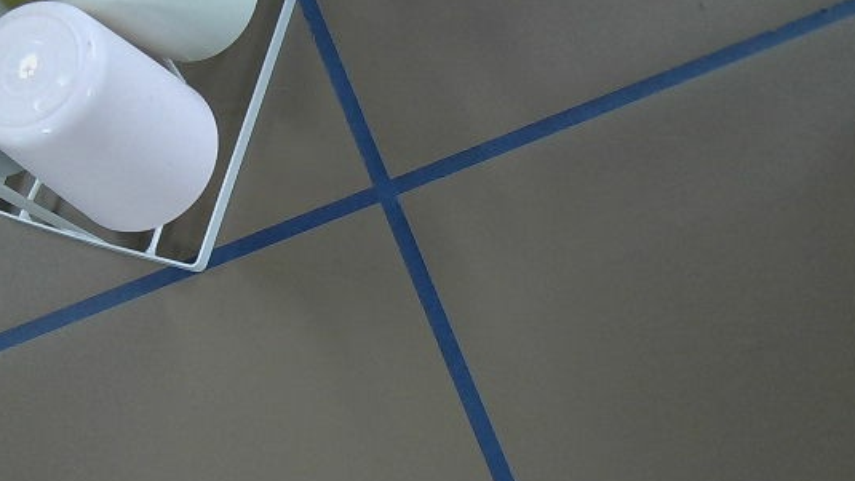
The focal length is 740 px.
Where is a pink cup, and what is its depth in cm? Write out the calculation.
Pixel: (74, 103)
Edges: (41, 182), (139, 51)
Size in pixels = √((139 − 41)² + (182 − 51)²) = 164 px
True size ≈ 6.3 cm
Distance = focal length × true size ÷ size in pixels = 740 × 6.3 ÷ 164 = 28.4 cm
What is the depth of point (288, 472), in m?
0.391
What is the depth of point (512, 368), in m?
0.392
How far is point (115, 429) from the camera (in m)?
0.402
